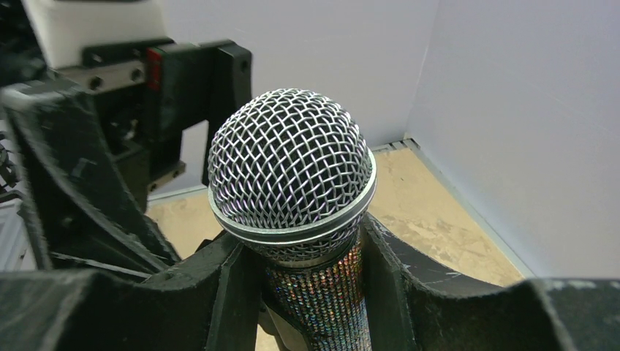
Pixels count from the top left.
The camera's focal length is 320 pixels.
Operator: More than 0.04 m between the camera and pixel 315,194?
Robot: Yes.
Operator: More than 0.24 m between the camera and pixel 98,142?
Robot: No.
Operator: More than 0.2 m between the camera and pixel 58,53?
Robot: No.
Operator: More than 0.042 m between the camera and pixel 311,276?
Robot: Yes.
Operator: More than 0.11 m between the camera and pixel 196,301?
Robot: No.
